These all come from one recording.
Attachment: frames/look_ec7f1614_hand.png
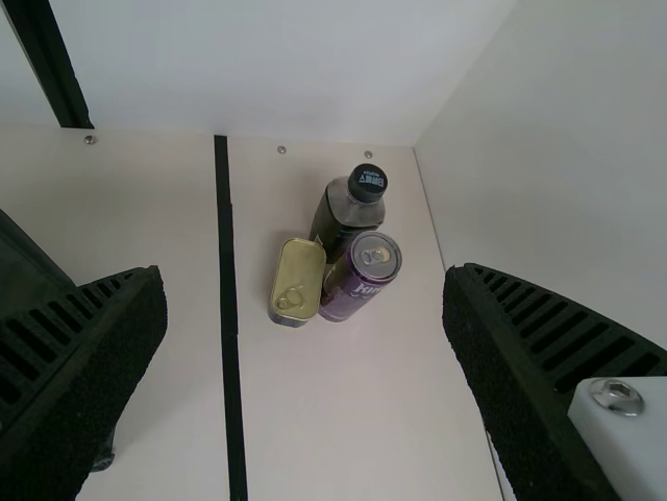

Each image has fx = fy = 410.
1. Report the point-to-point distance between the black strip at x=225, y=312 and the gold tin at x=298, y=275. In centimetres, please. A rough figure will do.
Approximately 10 cm.
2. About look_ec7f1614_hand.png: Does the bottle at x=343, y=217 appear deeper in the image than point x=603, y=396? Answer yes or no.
Yes.
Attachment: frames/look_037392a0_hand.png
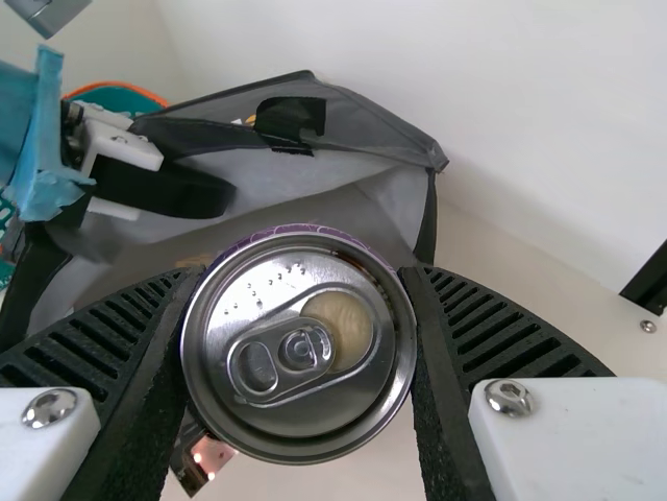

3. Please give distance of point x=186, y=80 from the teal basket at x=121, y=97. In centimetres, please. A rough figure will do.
Approximately 18 cm.
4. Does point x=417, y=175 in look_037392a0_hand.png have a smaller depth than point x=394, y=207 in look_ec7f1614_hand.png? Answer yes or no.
Yes.
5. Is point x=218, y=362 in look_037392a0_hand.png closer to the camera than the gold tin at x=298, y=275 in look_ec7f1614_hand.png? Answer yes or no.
Yes.
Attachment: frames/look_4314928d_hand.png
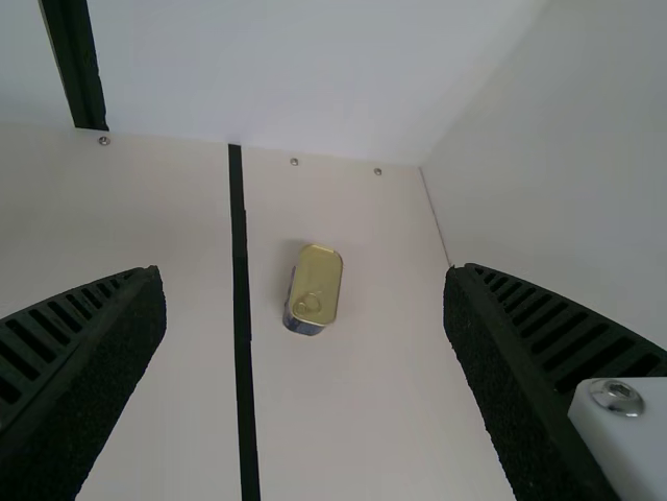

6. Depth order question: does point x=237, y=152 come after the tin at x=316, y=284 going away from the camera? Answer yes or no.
Yes.
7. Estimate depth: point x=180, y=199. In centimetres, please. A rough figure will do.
Approximately 53 cm.
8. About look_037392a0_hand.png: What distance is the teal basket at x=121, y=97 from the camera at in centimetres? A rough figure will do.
Approximately 69 cm.
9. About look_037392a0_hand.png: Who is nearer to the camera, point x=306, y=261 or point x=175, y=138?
Point x=306, y=261.
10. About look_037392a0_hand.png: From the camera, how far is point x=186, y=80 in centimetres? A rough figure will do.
Approximately 84 cm.
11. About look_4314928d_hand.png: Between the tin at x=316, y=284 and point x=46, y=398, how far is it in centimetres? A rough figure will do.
Approximately 41 cm.
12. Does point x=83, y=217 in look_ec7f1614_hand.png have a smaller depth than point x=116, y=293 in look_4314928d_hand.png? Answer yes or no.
No.
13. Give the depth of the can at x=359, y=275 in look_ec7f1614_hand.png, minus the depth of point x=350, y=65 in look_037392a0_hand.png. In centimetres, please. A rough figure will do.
-11 cm.
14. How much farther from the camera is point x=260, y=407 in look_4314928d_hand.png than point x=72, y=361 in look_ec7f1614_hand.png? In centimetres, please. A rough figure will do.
36 cm.
